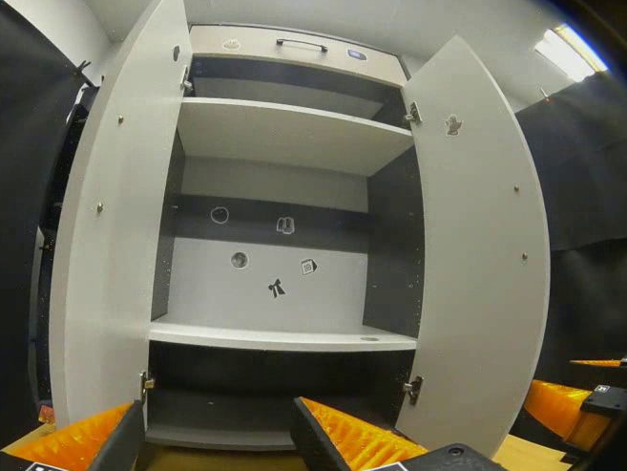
Tell me the distance from the viewpoint to the shoe cabinet located at (280, 337). -> It's about 18.3 inches away.
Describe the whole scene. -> A light-coloured cabinet stands with its two doors open, showing nearly empty shelves and a few stickers on the back panel. Dark panels or curtains stand on both sides, and a bright light is visible at the upper right. Black and orange gripper fingers reach in along the bottom edge.
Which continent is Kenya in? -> Africa
Seen from the camera, which is farther off, the surface at (268, 421) or the surface at (124, 130)? -> the surface at (268, 421)
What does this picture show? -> It shows a pale cabinet with both doors wide open, seen from between a gripper's black and orange fingers.
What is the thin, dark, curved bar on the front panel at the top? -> A handle
